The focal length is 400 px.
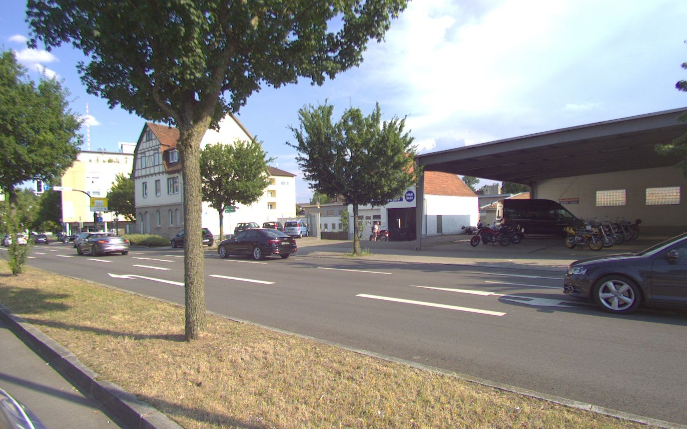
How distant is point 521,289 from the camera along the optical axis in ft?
29.5

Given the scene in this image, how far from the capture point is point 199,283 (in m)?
10.8

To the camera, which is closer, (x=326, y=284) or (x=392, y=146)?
(x=326, y=284)

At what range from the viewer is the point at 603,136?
1550cm

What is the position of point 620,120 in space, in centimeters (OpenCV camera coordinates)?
(1037, -342, 1498)

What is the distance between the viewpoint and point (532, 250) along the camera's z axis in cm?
1925

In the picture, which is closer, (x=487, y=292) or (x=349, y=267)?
(x=487, y=292)

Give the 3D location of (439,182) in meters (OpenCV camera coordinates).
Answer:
(9.01, -2.95, 37.34)

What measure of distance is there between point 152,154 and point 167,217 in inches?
261

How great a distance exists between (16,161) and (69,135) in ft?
7.57

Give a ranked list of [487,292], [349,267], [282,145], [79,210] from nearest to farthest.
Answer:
[487,292] < [349,267] < [282,145] < [79,210]

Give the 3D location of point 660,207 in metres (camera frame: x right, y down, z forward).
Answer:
(23.46, -0.48, 29.46)

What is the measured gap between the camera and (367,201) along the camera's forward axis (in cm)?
1970

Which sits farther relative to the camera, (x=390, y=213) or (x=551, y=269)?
(x=390, y=213)

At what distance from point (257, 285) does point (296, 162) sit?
11.7 m

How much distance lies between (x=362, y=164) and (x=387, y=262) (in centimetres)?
547

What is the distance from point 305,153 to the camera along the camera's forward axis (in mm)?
19905

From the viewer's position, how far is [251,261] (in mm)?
18442

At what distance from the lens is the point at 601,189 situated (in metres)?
32.2

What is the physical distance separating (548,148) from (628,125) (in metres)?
5.51

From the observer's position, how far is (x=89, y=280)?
1166cm

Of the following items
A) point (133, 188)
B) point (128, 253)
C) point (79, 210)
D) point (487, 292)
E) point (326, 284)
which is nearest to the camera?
point (487, 292)

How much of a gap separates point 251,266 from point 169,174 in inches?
1002
